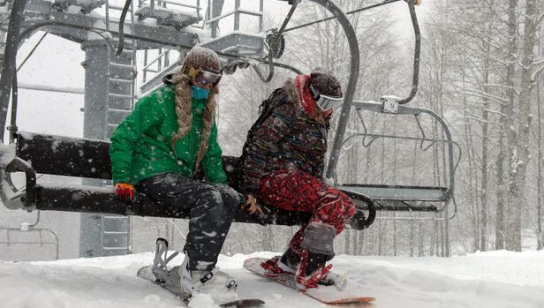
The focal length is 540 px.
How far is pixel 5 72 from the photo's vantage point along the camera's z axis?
3.37 meters

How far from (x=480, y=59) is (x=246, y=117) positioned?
924cm

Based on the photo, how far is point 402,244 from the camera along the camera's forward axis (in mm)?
32963

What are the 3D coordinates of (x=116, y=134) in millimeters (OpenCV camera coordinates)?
(-921, -115, 3221)

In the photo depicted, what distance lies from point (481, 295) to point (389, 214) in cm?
2278

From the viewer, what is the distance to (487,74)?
67.9ft

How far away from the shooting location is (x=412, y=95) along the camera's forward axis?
499 centimetres

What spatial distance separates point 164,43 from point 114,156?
54.3 inches

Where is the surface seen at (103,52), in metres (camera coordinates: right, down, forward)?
(-3.45, -2.08, 11.19)

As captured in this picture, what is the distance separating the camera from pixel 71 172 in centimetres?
383

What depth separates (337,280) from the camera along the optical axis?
374cm

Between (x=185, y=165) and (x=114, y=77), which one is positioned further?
(x=114, y=77)

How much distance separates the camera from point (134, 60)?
6.80 meters

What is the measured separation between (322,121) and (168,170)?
1179 mm

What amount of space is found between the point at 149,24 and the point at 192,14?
929 mm

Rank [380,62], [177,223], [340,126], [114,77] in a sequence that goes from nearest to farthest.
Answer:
[340,126] < [114,77] < [380,62] < [177,223]

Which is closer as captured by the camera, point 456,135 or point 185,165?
point 185,165

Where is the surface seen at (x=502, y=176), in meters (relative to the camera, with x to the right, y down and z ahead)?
(8.44, 0.84, 19.91)

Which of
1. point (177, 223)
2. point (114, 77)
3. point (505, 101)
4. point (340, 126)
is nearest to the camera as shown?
point (340, 126)

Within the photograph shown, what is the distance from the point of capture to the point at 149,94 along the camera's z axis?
342cm

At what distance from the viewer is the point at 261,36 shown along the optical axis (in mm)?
10798

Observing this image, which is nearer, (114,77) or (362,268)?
(362,268)

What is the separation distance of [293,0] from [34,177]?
2235 mm
